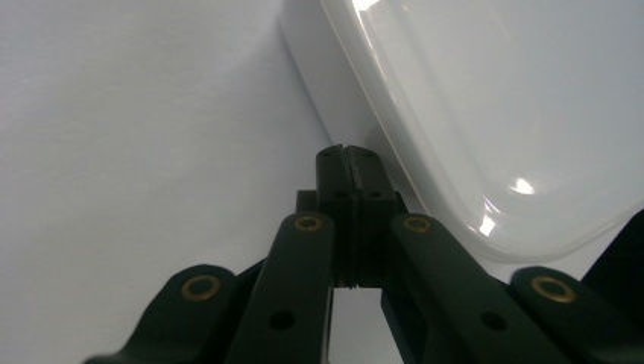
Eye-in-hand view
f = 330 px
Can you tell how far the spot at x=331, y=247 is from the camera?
6.9 centimetres
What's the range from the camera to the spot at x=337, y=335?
12.8 centimetres
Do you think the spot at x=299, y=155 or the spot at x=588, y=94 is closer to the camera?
the spot at x=299, y=155
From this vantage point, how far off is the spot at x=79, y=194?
11.2 centimetres
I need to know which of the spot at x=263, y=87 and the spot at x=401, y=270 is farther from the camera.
the spot at x=263, y=87
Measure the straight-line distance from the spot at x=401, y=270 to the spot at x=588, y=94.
17.3 centimetres
